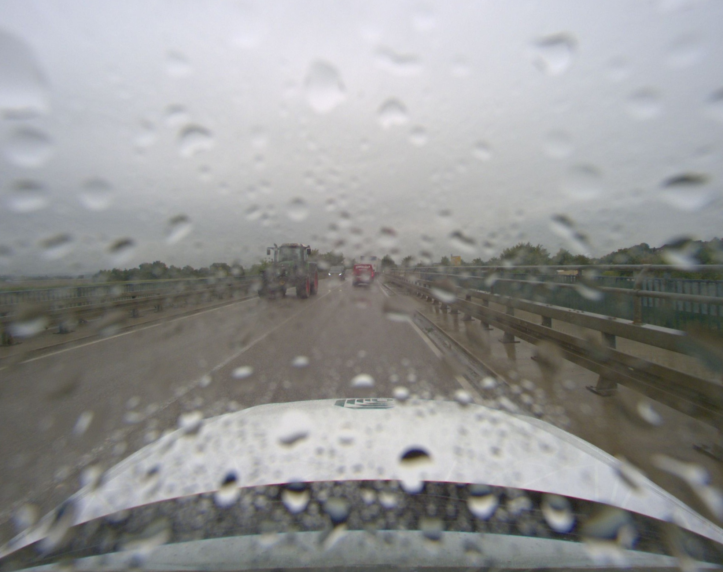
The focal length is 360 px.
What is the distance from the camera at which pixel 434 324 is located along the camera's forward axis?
8.83 meters

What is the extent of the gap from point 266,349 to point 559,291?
25.3ft

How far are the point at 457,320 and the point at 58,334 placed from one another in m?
9.40

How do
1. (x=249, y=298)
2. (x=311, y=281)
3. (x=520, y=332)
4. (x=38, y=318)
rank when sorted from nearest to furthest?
1. (x=520, y=332)
2. (x=38, y=318)
3. (x=249, y=298)
4. (x=311, y=281)

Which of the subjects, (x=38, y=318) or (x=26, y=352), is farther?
(x=38, y=318)

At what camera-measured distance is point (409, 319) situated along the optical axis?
1006 centimetres

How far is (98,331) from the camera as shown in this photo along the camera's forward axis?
28.2 ft

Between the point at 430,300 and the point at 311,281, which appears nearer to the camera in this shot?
the point at 430,300

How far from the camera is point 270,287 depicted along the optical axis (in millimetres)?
18723

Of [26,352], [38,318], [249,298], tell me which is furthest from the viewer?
[249,298]

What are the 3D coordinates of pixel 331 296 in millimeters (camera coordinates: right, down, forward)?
(-1598, 528, 18624)

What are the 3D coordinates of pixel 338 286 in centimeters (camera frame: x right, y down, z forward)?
(-195, 2, 2960)

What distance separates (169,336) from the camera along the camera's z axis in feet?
26.5

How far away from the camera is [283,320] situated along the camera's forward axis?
32.9ft

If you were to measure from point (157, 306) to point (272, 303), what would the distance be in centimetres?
439

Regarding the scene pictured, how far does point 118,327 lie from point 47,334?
1.38 metres

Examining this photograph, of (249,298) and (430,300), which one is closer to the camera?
(430,300)

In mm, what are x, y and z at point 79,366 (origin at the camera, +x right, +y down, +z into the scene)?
(-4420, 1233, 5615)

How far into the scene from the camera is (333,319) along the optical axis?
10.1 meters

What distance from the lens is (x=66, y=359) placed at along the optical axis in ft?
19.9

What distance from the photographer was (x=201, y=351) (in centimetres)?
643

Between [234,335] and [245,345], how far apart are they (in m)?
1.34

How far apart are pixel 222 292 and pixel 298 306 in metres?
5.45
